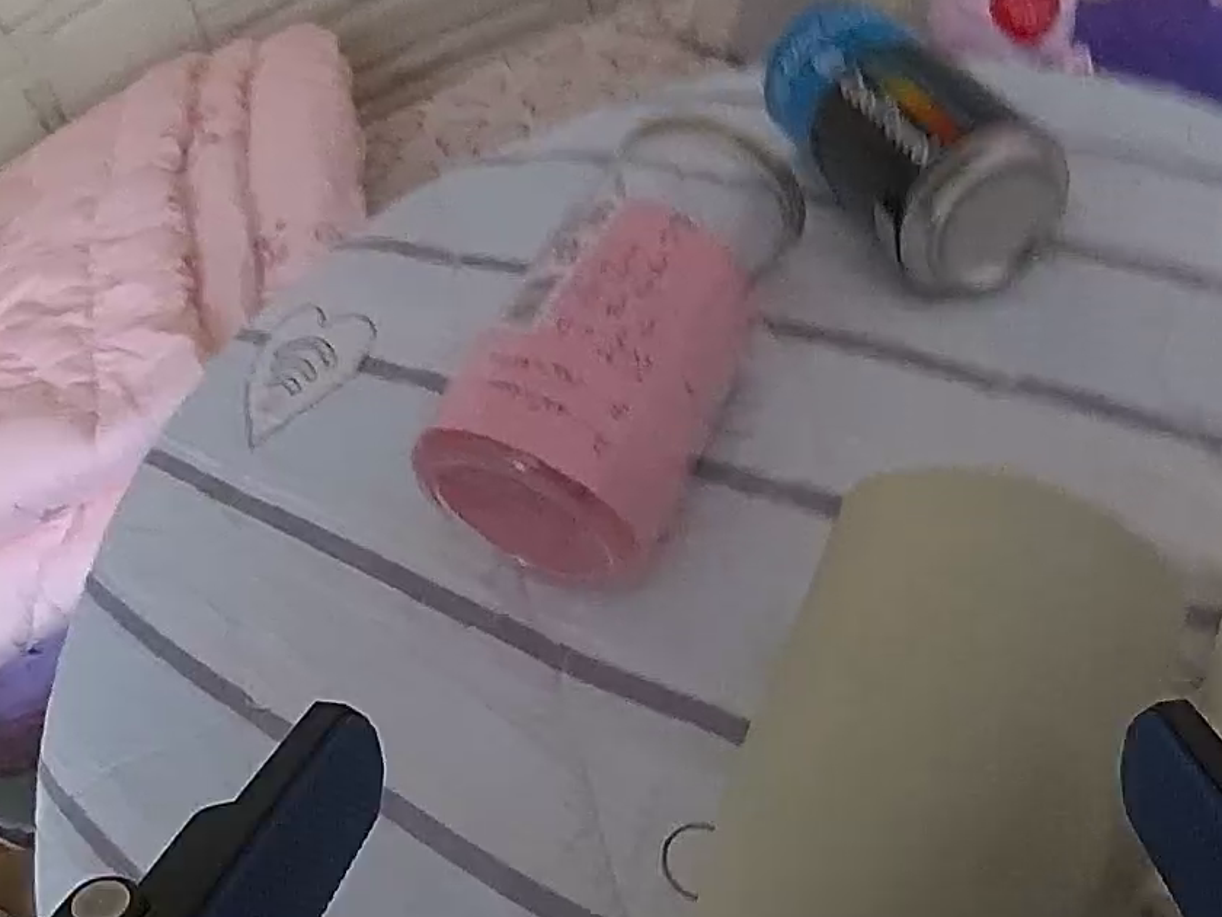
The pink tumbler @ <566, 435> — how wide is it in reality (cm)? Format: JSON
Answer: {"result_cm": 6.2}
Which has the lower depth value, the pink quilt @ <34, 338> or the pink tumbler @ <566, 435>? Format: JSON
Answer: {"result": "pink tumbler"}
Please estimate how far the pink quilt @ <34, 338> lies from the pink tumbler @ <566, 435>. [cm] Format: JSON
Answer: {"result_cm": 87.8}
